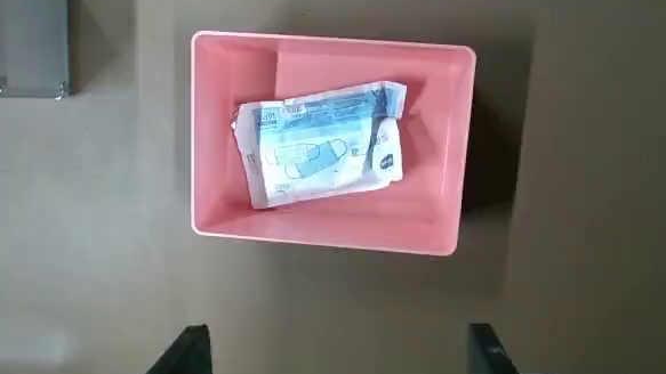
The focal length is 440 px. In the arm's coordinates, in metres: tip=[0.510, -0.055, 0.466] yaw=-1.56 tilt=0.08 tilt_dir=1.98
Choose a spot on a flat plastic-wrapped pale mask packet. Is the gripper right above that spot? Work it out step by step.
Flat plastic-wrapped pale mask packet: at (320, 160)
Spot straight below the gripper: (385, 168)
Offset right in the picture ≈ -0.086 m
Offset up in the picture ≈ 0.010 m
Picture right, in the arm's axes = (cos(yaw), sin(yaw)) = (cos(-1.56), sin(-1.56)) = (0.011, -1.000)
Picture up, in the arm's axes = (-sin(yaw), cos(yaw)) = (1.000, 0.011)
Move = offset right * picture right + offset up * picture up = -0.086 * (0.011, -1.000) + 0.010 * (1.000, 0.011) = (0.009, 0.086) m
Goal = tip + move = (0.510, -0.055) + (0.009, 0.086) = (0.519, 0.031) m
Length of the move = sqrt(0.009^2 + 0.086^2) = 0.086 m
Lined up (within 0.02 m)? 0.086 >= 0.02, so no
